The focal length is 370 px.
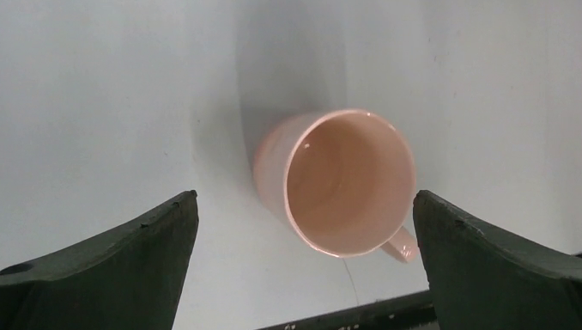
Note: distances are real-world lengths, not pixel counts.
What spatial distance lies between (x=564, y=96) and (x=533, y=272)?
1.384 ft

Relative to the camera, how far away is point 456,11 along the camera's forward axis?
331 mm

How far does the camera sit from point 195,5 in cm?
25.9

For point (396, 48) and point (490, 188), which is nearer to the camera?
point (396, 48)

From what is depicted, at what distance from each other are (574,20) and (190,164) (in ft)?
1.416

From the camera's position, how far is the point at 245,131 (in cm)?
28.0

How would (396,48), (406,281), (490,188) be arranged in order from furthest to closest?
(490,188) → (406,281) → (396,48)

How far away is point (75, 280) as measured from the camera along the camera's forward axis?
7.5 centimetres

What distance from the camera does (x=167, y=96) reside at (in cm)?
26.0

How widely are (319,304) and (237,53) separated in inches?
8.45

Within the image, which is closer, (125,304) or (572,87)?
(125,304)

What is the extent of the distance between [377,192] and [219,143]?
11.9 centimetres

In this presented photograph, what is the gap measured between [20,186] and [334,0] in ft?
0.843

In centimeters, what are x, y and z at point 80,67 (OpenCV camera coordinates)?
(-13.6, -6.3, 24.1)

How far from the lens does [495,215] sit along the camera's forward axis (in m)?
0.372

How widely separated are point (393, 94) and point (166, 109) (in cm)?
18.7

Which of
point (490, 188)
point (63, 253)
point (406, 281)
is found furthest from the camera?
point (490, 188)

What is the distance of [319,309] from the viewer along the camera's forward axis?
1.038 ft

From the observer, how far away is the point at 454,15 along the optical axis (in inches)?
13.02

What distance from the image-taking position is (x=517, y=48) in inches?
14.15

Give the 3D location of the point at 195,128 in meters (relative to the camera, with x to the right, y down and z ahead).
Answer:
(-0.068, -0.026, 0.268)

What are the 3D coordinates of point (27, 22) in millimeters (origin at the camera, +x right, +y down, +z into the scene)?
(-162, -87, 230)
